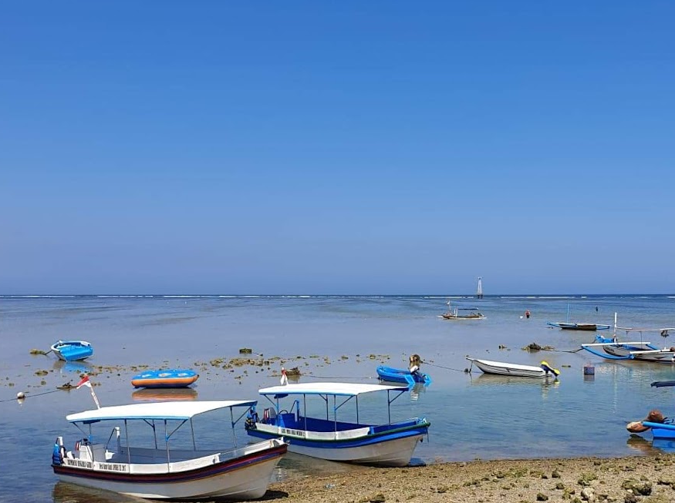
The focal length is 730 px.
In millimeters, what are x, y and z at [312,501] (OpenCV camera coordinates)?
(-789, 8028, 22670)

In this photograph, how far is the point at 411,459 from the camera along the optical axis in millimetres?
28892

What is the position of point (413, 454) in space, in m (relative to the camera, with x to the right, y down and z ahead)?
(3.09, 8.33, 28.91)

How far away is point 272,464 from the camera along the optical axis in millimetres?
23614

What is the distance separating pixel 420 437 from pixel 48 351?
6029cm

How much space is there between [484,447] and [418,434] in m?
4.74

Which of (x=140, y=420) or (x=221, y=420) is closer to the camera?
(x=140, y=420)

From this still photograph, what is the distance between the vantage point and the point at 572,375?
54.2m

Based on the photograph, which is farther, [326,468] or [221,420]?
[221,420]

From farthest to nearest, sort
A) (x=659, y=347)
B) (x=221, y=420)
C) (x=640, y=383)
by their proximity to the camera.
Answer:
(x=659, y=347), (x=640, y=383), (x=221, y=420)

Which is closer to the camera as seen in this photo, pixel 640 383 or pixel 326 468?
pixel 326 468

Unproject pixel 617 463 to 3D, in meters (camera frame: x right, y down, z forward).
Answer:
(10.53, 7.99, 25.84)

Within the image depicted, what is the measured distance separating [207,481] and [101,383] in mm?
35997

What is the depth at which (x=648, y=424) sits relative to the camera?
31.1 m

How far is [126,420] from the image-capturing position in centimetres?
2571

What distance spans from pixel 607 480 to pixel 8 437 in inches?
1099

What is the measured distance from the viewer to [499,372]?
179 feet

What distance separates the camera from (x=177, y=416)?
23927 mm

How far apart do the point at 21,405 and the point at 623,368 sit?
4455 centimetres

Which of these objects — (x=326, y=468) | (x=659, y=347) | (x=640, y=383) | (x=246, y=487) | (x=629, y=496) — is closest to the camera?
(x=629, y=496)

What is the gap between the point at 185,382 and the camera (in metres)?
52.7

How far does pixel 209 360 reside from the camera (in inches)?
2674

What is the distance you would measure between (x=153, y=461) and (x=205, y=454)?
2124 mm
